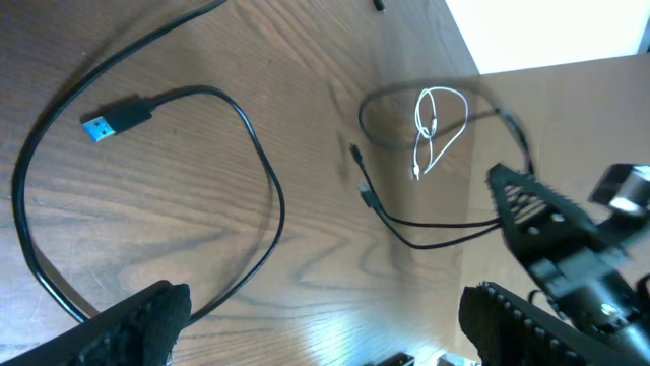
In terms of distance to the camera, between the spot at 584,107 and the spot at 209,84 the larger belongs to the spot at 584,107.
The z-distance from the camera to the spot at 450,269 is 86 centimeters.
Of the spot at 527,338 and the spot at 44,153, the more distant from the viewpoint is the spot at 44,153.
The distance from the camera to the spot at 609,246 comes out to 24 centimeters.
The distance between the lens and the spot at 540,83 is 91 centimeters.
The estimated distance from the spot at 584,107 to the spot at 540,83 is 13 centimeters.
